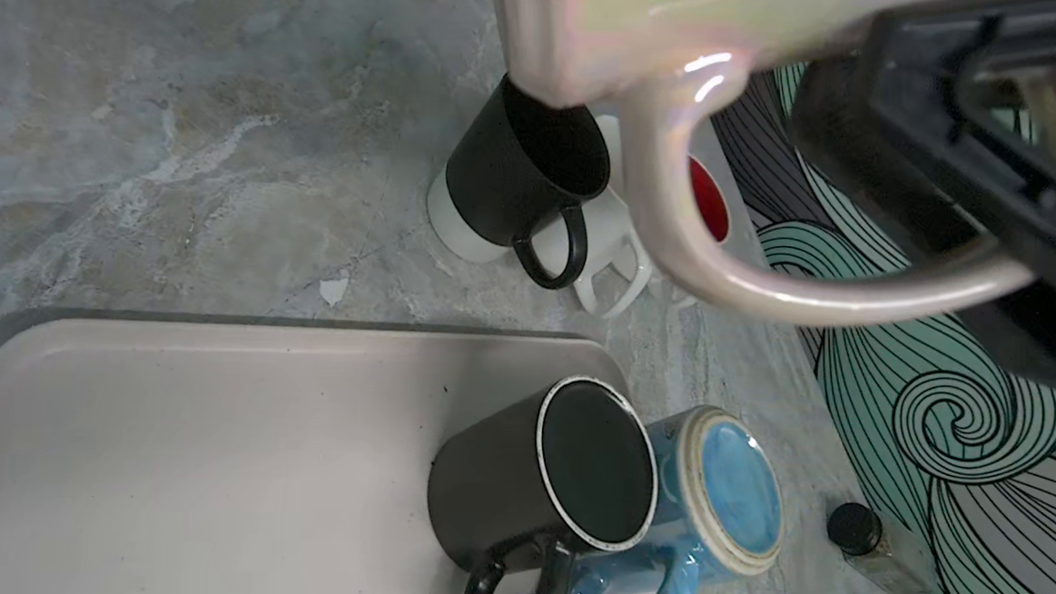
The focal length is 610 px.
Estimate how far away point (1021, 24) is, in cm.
9.0
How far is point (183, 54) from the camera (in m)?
0.365
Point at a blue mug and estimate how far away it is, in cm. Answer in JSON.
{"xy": [712, 538], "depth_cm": 29.9}
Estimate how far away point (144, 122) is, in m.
0.333
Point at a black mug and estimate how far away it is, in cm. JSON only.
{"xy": [542, 480], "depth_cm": 27.3}
